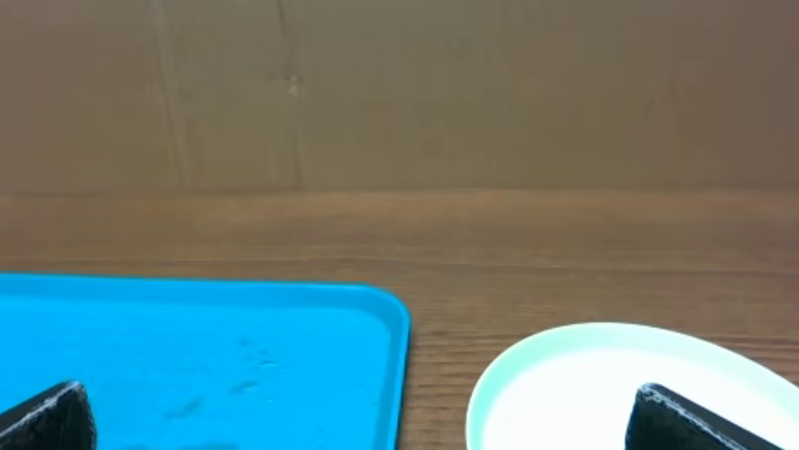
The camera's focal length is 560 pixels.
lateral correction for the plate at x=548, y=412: right
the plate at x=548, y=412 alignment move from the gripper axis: right by 4.1 in, then down by 6.2 in
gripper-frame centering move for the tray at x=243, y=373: left by 3.1 in, then down by 7.1 in
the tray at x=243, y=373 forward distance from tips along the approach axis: 8.7 in
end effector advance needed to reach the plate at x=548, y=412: 6.5 in
